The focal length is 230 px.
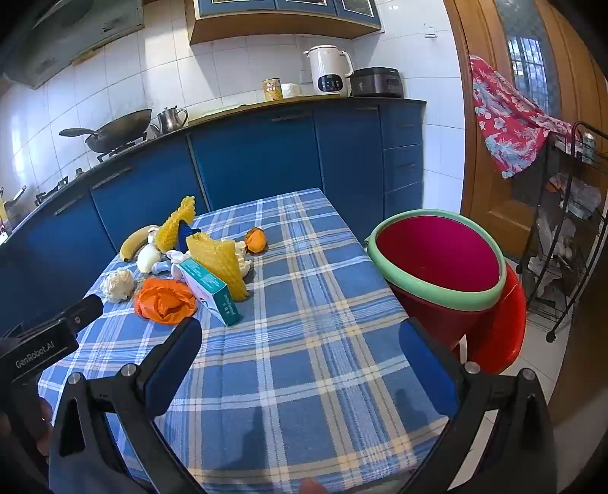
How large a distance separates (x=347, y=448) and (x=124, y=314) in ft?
1.123

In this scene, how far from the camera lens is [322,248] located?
0.334 meters

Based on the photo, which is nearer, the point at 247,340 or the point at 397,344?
the point at 397,344

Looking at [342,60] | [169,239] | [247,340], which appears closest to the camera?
[247,340]

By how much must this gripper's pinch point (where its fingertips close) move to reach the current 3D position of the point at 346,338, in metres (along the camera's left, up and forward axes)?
(-0.039, -0.042, 0.070)

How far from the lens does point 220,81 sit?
948 millimetres

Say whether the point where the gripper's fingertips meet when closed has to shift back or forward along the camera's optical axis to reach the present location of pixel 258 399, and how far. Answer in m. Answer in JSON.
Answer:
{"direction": "forward", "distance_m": 0.031}

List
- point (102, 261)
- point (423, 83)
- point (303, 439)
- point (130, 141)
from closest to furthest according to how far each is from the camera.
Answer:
1. point (303, 439)
2. point (102, 261)
3. point (130, 141)
4. point (423, 83)

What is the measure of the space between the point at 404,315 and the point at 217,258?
20.1cm

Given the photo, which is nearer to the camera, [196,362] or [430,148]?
[196,362]

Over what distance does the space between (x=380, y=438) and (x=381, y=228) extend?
0.335 meters

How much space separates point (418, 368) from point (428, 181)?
1.486 m

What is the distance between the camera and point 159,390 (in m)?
0.062

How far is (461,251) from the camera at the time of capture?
0.386 m

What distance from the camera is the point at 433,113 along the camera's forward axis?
100.9 centimetres

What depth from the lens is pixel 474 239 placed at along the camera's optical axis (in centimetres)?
35.4

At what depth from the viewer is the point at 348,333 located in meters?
0.203

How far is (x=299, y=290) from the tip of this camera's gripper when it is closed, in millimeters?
139

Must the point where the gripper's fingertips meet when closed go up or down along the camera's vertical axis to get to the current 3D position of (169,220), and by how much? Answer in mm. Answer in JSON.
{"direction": "up", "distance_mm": 80}

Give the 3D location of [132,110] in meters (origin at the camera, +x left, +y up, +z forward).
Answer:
(0.858, 0.713, 0.781)

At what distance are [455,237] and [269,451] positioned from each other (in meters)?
0.460

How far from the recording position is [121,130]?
587 mm

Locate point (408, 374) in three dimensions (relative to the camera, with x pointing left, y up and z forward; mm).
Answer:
(-86, -100, 156)

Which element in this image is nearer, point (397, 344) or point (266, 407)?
point (266, 407)

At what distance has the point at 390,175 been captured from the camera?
1.125 meters

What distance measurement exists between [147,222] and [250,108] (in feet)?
1.687

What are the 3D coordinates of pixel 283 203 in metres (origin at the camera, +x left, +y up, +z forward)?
(0.043, 0.108, 0.514)
